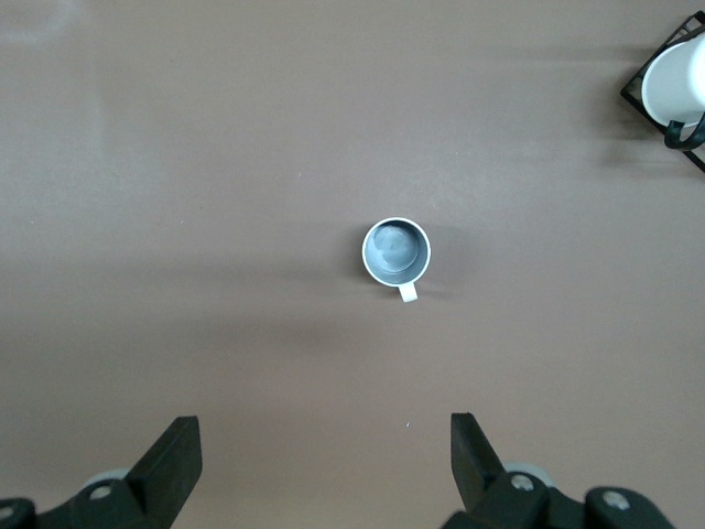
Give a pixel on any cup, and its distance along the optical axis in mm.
<394, 250>, 599 mm
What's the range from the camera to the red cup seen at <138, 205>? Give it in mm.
Not visible
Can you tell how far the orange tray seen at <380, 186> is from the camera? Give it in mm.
Orange tray not visible
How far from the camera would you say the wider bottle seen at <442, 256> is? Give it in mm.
Not visible
